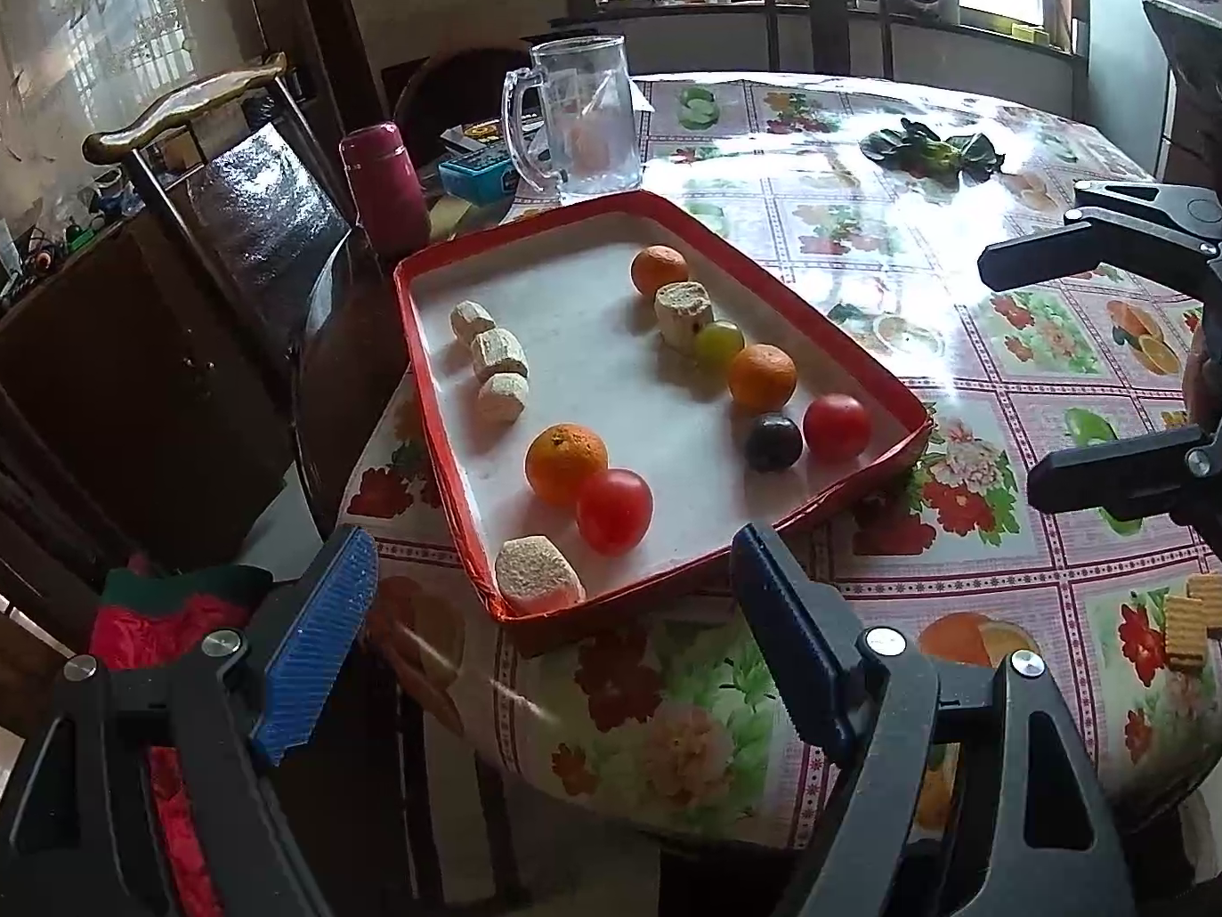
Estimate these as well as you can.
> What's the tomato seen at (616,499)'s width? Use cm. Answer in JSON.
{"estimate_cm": 2.9}
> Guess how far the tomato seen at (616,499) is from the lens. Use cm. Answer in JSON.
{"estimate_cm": 20.6}
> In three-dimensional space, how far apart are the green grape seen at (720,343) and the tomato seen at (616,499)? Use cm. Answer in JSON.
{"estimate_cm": 11.5}
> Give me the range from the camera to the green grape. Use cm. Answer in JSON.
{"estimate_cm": 27.6}
